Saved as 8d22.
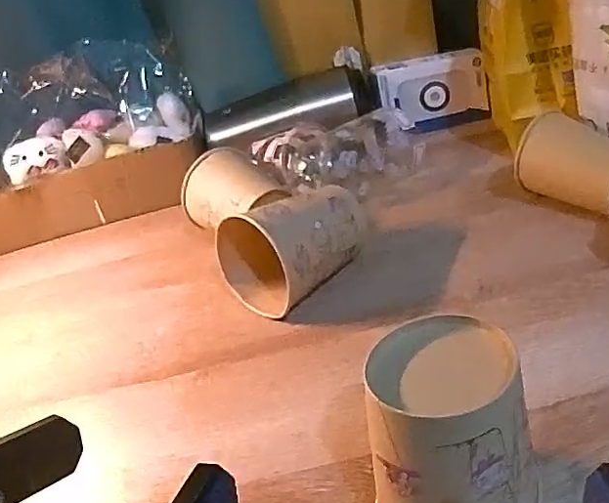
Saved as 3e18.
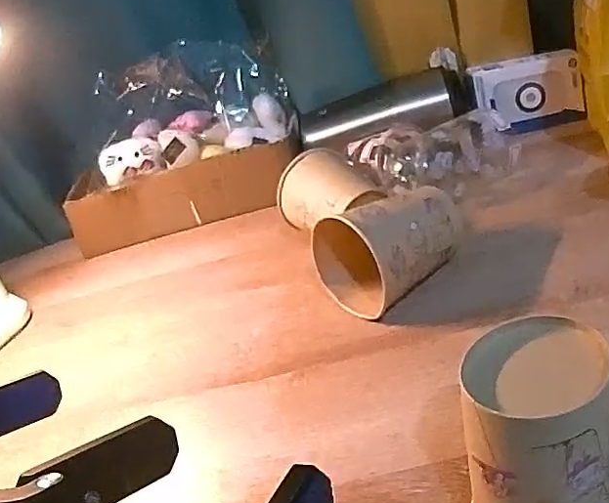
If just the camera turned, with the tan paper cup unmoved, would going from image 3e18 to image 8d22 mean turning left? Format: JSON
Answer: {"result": "no"}
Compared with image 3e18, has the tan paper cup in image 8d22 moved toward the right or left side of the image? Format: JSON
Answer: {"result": "left"}
